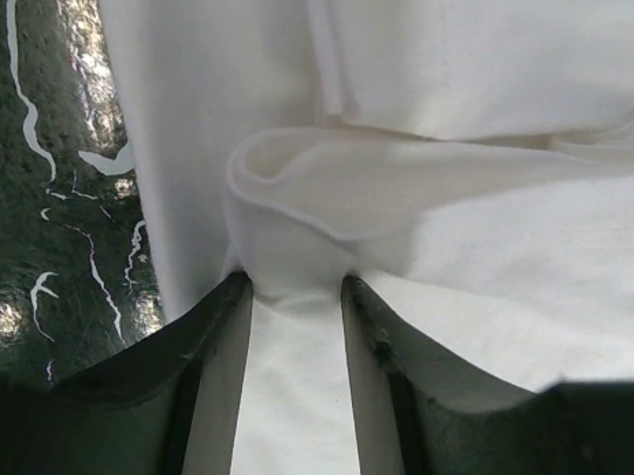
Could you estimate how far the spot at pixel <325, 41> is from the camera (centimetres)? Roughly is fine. 11 centimetres
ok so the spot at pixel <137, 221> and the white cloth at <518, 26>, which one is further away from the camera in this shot The spot at pixel <137, 221>
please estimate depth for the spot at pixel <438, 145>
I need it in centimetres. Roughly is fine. 13 centimetres
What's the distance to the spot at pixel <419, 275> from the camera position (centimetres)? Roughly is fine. 15 centimetres
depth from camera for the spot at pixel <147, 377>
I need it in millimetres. 78 millimetres
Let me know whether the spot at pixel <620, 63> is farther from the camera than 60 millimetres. Yes
